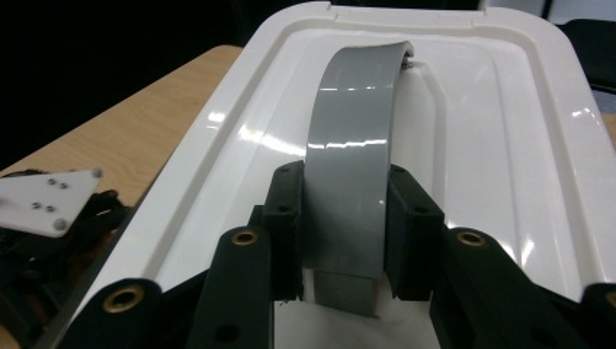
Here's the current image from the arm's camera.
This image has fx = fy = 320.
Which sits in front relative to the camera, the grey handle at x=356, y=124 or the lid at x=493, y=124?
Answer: the grey handle
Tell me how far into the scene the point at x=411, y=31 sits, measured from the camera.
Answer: ~24.0cm
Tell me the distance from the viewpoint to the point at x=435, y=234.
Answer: ~7.5cm
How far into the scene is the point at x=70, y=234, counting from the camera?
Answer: ~23.3cm
